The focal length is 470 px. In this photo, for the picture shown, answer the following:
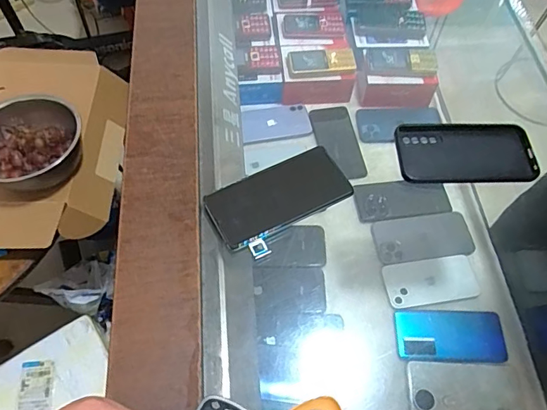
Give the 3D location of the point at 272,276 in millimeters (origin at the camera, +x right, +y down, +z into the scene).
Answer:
(-1, 110, 726)

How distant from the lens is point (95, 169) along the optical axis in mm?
889

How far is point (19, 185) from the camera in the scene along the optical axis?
801mm

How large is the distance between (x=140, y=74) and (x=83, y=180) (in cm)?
37.0

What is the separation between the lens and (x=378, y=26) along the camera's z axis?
942mm

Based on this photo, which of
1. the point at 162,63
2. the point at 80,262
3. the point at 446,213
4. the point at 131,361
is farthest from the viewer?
the point at 80,262

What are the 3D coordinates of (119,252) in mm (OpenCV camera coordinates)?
(-150, 46, 458)

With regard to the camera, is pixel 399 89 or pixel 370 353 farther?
pixel 399 89

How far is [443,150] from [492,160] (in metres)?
0.06

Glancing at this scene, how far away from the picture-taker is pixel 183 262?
456mm

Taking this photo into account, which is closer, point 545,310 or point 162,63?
point 162,63

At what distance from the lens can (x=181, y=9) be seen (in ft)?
2.08

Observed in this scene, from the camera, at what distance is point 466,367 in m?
0.67

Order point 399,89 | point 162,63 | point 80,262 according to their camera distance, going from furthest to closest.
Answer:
point 80,262
point 399,89
point 162,63

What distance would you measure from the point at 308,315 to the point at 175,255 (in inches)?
11.98

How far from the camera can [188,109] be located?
1.814ft

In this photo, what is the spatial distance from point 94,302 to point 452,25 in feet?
6.69

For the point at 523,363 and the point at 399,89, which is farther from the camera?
the point at 399,89

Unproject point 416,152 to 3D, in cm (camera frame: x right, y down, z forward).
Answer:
(16.5, -6.0, 53.9)

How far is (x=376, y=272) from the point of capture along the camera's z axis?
2.421ft

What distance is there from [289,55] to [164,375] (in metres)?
0.65

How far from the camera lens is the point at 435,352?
0.68 m

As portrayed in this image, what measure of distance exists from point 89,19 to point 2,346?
1.31 metres
